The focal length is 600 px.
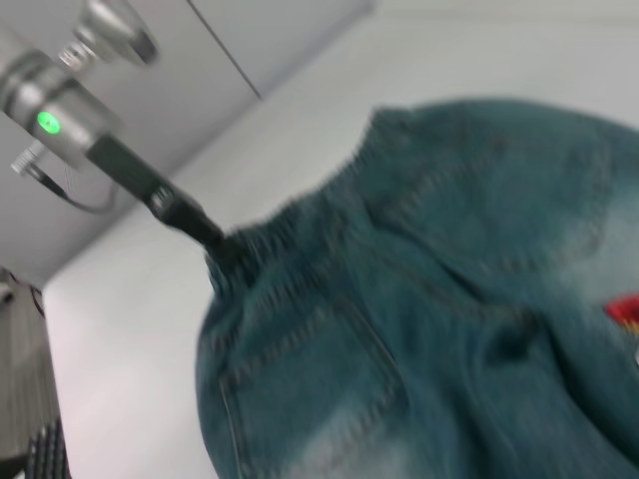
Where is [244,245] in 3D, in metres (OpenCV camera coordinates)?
(-0.075, 0.005, 0.551)

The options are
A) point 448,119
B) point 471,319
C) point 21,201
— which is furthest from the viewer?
point 21,201

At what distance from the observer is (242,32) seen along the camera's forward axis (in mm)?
835

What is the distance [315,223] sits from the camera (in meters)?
0.504

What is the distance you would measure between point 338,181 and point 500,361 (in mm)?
279

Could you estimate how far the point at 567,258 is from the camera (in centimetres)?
35.9

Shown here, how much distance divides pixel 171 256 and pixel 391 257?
0.334 m

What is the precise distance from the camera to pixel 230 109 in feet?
2.859

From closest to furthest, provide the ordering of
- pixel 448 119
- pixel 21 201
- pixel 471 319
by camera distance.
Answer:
pixel 471 319 → pixel 448 119 → pixel 21 201

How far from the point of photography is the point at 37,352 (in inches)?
90.14

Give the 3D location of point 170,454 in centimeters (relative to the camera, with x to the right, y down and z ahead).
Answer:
(-11.4, 15.6, 44.6)

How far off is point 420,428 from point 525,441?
0.063 m

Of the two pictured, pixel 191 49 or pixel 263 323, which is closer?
pixel 263 323

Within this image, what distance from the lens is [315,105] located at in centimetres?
75.9

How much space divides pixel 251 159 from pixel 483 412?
1.682 feet

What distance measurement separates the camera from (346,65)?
0.797 metres

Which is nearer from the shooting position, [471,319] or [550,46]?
[471,319]

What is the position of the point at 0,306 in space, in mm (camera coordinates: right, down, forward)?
(-1525, 309, 2860)

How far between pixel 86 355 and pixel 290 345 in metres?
0.288

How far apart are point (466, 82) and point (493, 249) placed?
25.4cm

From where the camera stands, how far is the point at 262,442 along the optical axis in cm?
39.1

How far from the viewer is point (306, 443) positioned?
1.218ft

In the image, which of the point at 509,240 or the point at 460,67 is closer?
the point at 509,240
